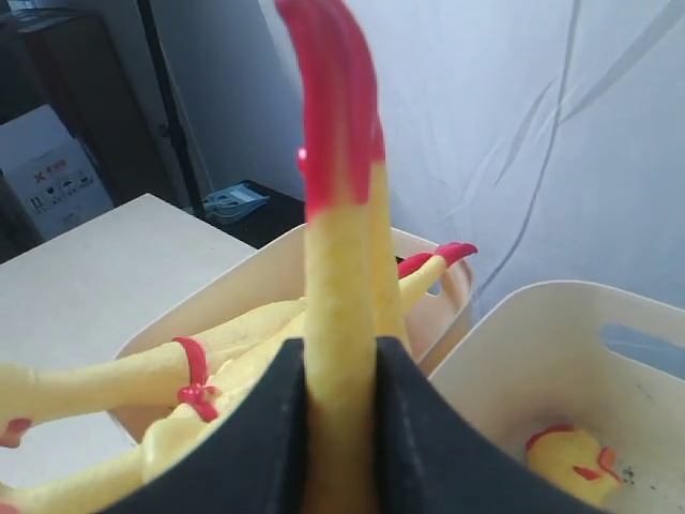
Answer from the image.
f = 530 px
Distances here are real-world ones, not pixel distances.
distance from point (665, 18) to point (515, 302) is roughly 224 mm
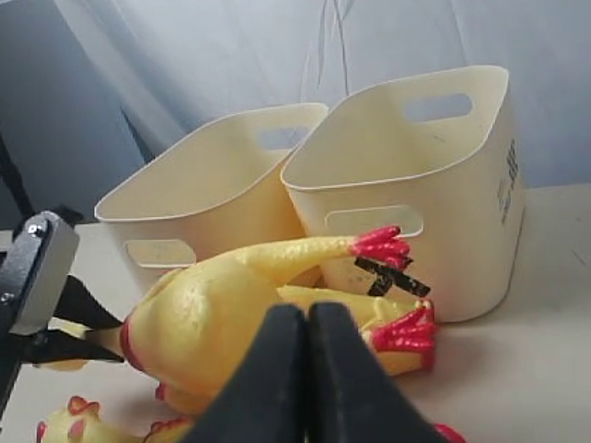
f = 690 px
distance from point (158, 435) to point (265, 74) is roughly 581 mm
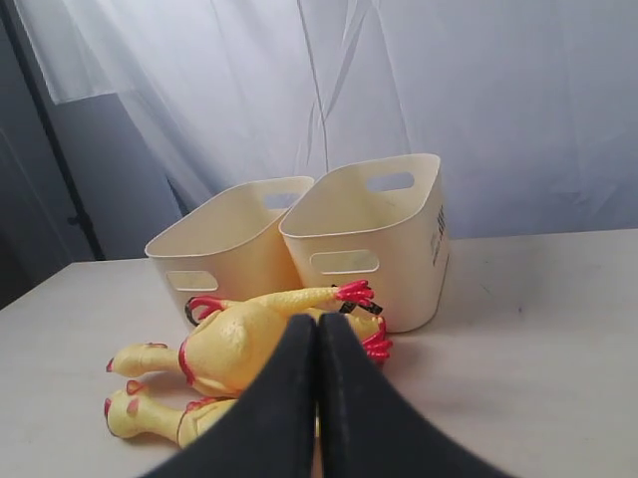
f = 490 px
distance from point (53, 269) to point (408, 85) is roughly 1625 mm
